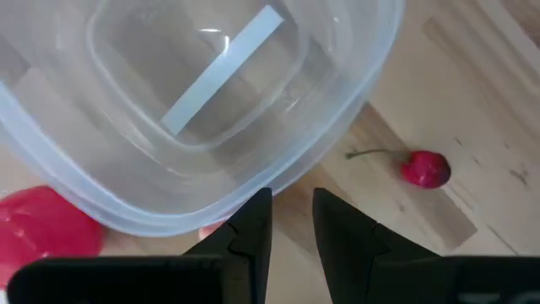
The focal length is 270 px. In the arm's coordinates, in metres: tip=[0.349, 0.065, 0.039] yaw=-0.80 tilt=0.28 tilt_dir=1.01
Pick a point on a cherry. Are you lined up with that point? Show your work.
Cherry: at (423, 170)
Spot straight below the gripper: (296, 181)
Gap right in the picture ≈ 0.068 m
Gap up in the picture ≈ 0.008 m
Picture right, in the arm's axes = (cos(yaw), sin(yaw)) = (cos(-0.80), sin(-0.80)) = (0.697, -0.717)
Picture up, in the arm's axes = (-sin(yaw), cos(yaw)) = (0.717, 0.697)
Move = gap right * picture right + gap up * picture up = 0.068 * (0.697, -0.717) + 0.008 * (0.717, 0.697) = (0.053, -0.043) m
Goal = tip + move = (0.349, 0.065) + (0.053, -0.043) = (0.402, 0.022) m
Distance to move = sqrt(0.053^2 + (-0.043)^2) = 0.068 m
Lined up (within 0.02 m)? 0.068 >= 0.02, so no
